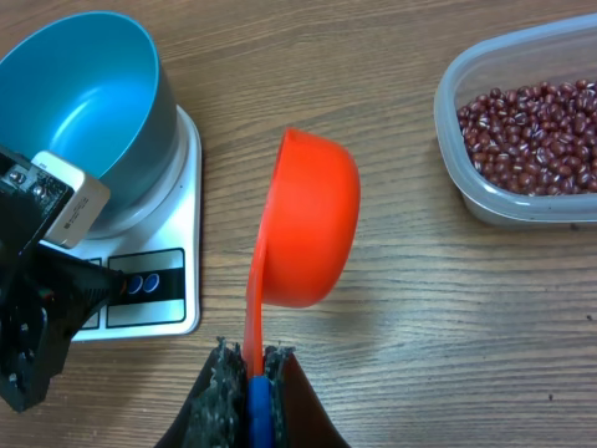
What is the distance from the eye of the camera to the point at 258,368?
8.1cm

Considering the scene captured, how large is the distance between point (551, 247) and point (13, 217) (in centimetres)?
32.0

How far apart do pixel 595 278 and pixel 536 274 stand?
3.2 centimetres

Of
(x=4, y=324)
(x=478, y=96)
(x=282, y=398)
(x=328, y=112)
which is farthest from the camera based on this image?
(x=328, y=112)

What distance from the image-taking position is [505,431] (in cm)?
24.3

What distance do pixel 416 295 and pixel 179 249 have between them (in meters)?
0.173

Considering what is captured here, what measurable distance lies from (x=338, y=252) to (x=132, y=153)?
180mm

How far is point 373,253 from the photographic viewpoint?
295mm

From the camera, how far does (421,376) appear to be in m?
0.261

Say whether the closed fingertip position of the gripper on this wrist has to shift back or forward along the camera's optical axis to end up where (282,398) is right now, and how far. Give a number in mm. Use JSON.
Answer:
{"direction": "back", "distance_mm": 26}

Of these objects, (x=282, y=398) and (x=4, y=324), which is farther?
(x=4, y=324)

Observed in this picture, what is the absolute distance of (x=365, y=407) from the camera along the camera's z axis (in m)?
0.260

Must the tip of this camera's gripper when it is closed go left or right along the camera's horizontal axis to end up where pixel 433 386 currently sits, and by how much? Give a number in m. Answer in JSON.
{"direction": "right", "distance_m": 0.091}

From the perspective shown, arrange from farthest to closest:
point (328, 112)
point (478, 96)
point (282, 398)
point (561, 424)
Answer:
point (328, 112)
point (478, 96)
point (561, 424)
point (282, 398)

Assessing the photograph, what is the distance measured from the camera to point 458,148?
0.763ft

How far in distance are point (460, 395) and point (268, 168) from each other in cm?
21.2

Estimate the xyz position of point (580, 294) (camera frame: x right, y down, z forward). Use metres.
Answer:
(0.173, 0.043, 0.262)

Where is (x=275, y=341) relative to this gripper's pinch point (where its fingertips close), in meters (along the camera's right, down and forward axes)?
(-0.009, 0.049, 0.191)

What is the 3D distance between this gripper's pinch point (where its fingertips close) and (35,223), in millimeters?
159

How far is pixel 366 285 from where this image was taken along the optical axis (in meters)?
0.288

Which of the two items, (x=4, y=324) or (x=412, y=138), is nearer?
(x=4, y=324)

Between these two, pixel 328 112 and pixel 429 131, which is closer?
pixel 429 131

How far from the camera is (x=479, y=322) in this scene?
0.266 metres

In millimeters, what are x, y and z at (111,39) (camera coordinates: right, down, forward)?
(-149, -147, 308)

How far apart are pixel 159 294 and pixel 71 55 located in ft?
0.696

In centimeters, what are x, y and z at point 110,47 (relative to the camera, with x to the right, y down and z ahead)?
(-15.4, -14.4, 31.5)

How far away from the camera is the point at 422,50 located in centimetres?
35.1
